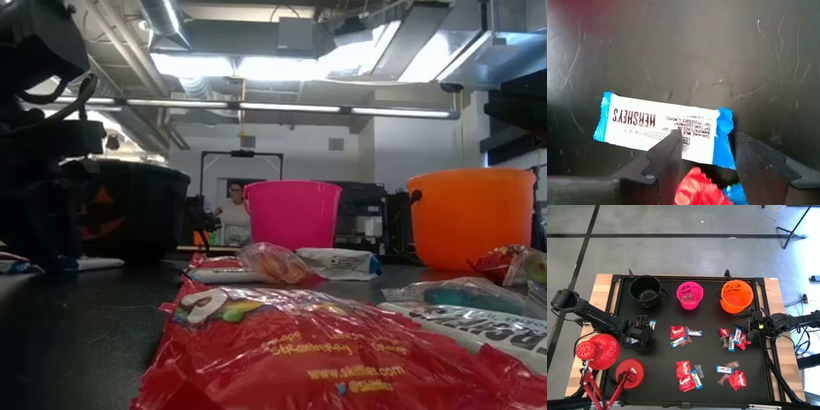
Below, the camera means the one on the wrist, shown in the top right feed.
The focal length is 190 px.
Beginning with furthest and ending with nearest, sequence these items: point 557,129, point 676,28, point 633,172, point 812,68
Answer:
point 557,129 → point 676,28 → point 812,68 → point 633,172

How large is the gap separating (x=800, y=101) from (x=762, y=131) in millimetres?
25

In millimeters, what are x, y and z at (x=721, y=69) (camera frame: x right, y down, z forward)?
(22, -19, 113)

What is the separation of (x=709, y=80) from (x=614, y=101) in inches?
2.61

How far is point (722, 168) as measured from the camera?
10.7cm

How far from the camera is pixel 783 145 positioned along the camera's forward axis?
0.100 meters

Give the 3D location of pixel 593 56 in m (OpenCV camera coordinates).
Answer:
(-0.066, -0.034, 0.143)

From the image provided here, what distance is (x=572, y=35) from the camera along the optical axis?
15.1 centimetres

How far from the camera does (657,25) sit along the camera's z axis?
0.420 ft

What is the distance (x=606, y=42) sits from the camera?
14.0 cm

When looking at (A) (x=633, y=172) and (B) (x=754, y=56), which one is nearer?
(A) (x=633, y=172)

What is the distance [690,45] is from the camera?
12.0 cm

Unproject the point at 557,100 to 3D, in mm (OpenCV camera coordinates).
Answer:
(-98, -2, 152)

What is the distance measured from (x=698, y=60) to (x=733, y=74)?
0.074ft

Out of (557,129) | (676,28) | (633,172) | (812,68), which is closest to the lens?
(633,172)

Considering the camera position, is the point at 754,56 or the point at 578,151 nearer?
the point at 754,56

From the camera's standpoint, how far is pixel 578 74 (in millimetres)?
147

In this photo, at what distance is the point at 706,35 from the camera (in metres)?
0.117

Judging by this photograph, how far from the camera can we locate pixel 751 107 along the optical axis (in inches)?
4.19

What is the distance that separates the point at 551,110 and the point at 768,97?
6.22 inches

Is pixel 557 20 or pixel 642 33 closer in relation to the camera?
pixel 642 33

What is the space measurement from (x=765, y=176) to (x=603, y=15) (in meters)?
0.147

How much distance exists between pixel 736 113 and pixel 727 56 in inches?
1.32
